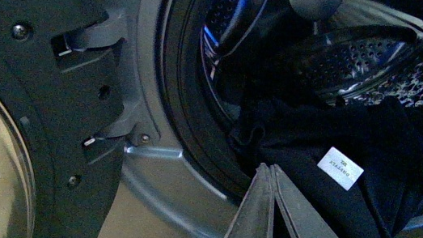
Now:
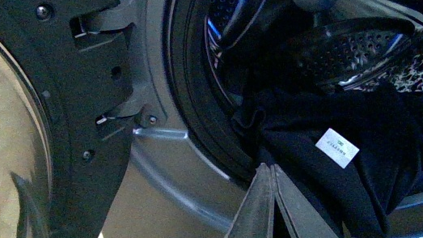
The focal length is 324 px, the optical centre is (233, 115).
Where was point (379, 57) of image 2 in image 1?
[380, 66]
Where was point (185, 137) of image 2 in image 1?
[180, 156]
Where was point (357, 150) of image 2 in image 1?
[361, 170]
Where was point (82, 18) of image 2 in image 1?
[66, 35]
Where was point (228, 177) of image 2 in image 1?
[225, 196]
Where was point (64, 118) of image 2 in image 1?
[46, 144]
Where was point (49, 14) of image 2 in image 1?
[28, 33]
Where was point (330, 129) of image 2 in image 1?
[333, 148]
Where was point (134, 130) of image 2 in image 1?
[126, 149]
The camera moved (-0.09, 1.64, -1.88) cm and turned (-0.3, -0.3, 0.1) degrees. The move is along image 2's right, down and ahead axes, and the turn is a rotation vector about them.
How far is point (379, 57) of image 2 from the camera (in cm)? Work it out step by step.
Match in image 1: (380, 66)
Lens distortion: small
With the camera's turn undone = (380, 66) rotated by (0.3, 0.3, -0.1) degrees = (382, 64)
Shift in y = 64 − 57 = 7 px, too small to triangulate
Depth by eye ≈ 76.6 cm
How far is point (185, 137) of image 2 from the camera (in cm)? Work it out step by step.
Match in image 1: (180, 156)
Lens distortion: small
With the camera's turn undone = (180, 156) rotated by (0.3, 0.3, -0.1) degrees = (182, 154)
Shift in y = 154 − 137 = 17 px
Pixels from centre = 154 − 115 = 39 px
Depth = (focal length × move down − pixels from centre × move ahead) ÷ shift = (324 × 1.64 − 39 × (-1.88)) ÷ 17 = (531.36 − (-73.32)) ÷ 17 = 604.68 ÷ 17 = 35.6 cm
